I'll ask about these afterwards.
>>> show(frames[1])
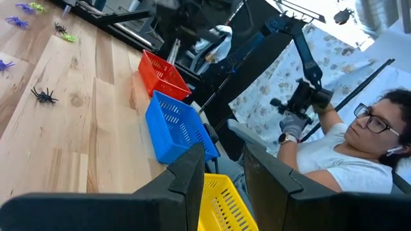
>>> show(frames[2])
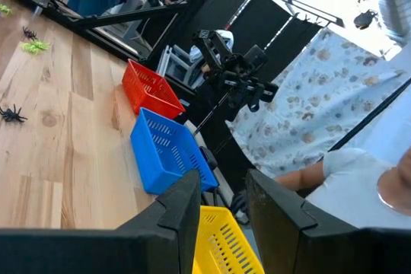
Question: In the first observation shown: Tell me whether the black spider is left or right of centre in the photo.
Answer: left

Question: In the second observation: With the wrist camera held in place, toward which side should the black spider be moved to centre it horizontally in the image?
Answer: right

